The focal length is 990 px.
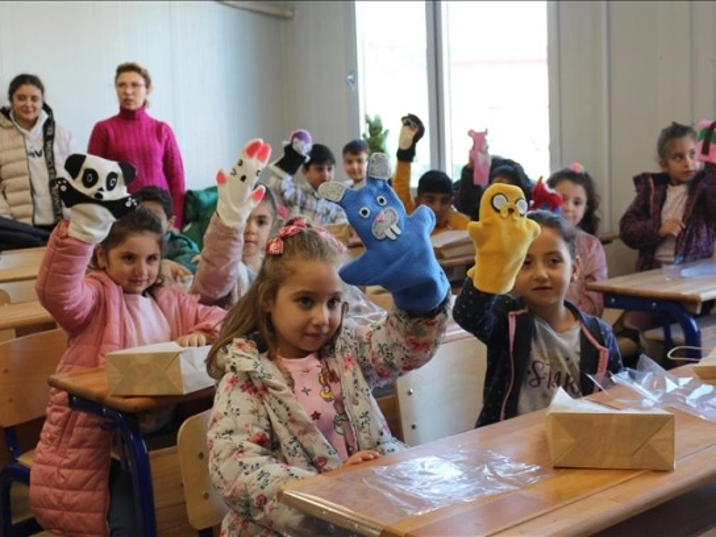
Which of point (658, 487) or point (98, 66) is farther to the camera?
point (98, 66)

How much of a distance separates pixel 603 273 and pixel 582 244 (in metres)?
0.14

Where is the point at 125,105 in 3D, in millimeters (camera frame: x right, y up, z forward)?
(-1265, 886, 5452)

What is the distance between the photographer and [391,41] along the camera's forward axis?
21.2 ft

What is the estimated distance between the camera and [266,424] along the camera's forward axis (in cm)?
160

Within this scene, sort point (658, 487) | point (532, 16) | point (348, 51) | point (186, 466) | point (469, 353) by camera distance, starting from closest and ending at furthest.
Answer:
point (658, 487)
point (186, 466)
point (469, 353)
point (532, 16)
point (348, 51)

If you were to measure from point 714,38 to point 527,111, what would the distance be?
125 centimetres

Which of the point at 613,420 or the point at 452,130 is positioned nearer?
the point at 613,420

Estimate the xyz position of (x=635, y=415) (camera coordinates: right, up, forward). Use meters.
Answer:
(0.37, -0.19, 1.29)

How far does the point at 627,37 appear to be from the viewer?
483 centimetres

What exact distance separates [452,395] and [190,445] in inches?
23.9

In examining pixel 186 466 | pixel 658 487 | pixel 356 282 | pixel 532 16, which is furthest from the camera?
pixel 532 16

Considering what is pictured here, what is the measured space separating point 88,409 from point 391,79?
4637 millimetres

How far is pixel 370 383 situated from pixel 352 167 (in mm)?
3655

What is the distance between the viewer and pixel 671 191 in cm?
408

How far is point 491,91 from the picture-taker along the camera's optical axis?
575 centimetres

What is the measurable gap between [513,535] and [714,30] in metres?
3.92

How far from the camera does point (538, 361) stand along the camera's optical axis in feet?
6.73

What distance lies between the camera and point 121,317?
2.51 meters

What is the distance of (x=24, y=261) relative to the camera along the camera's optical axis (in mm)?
4707

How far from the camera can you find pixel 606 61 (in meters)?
4.92

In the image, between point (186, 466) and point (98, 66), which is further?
point (98, 66)

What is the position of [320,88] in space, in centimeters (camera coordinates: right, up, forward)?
(-26, 126, 694)
